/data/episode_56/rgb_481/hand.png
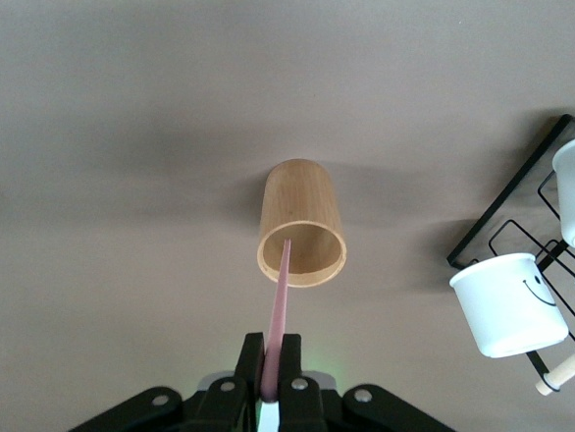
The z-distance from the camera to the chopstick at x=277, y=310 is nineteen centimetres.
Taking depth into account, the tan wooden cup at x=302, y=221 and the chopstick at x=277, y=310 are fifteen centimetres apart.
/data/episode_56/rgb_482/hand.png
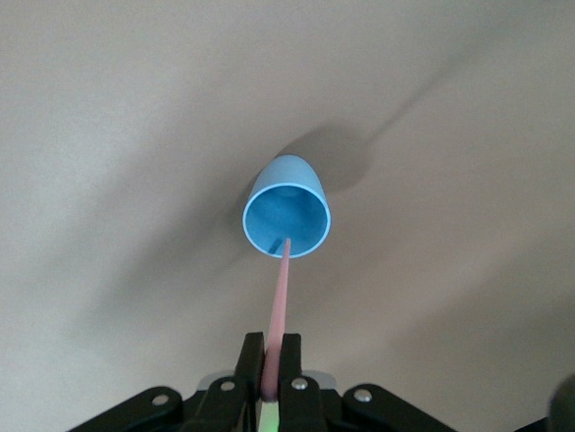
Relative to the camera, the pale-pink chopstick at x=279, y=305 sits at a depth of twenty centimetres.
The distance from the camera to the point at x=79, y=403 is sixty-three centimetres.
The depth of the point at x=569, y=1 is thirty-four centimetres.
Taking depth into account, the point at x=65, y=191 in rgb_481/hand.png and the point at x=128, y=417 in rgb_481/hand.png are forty-three centimetres apart.
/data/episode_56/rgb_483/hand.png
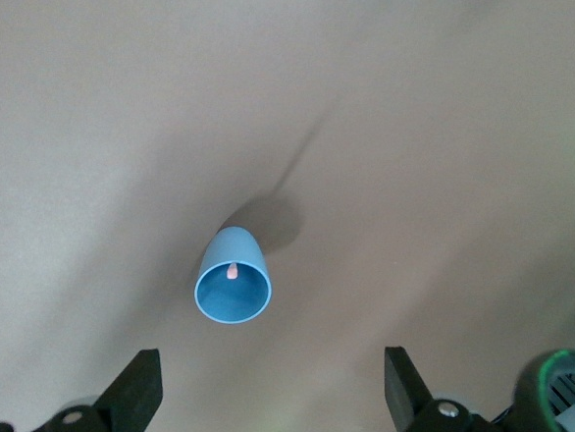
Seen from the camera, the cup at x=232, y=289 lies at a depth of forty-five centimetres.
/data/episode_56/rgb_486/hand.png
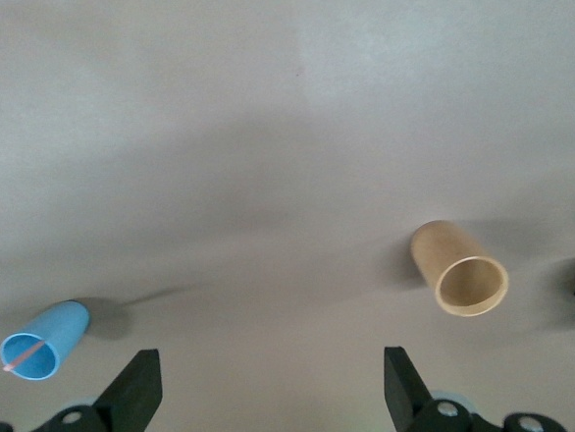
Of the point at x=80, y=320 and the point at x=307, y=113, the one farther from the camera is the point at x=80, y=320.
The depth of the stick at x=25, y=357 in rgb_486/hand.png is fifty-four centimetres.
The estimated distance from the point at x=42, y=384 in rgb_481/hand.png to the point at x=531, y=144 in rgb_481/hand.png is eighty-four centimetres.
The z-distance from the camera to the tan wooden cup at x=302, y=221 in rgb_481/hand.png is thirty-three centimetres.
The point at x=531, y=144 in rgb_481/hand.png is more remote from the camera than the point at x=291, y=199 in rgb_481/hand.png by six centimetres.
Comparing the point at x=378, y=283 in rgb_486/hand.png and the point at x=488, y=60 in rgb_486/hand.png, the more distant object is the point at x=378, y=283 in rgb_486/hand.png.
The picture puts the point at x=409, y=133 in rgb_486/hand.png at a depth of fifty-one centimetres.
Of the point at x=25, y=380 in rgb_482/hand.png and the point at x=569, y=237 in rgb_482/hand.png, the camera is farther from the point at x=25, y=380 in rgb_482/hand.png.
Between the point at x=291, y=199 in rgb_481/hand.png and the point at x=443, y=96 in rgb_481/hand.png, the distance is twenty centimetres.
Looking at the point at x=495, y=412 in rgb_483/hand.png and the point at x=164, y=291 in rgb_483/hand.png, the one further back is the point at x=495, y=412 in rgb_483/hand.png.
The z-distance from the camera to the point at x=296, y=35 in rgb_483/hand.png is thirty-nine centimetres.
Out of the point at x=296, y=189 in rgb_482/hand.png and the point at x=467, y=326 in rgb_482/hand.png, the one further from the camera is the point at x=467, y=326 in rgb_482/hand.png.
